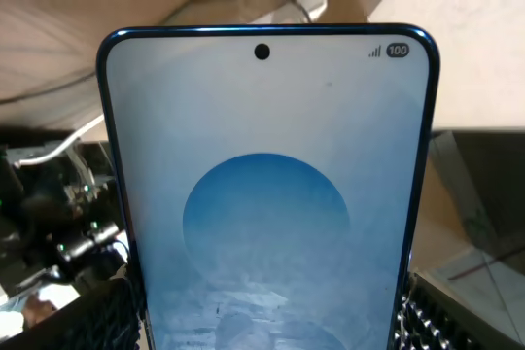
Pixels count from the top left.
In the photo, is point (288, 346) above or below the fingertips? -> Below.
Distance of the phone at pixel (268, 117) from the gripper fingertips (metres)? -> 0.052 metres.
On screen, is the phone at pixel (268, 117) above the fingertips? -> Yes.
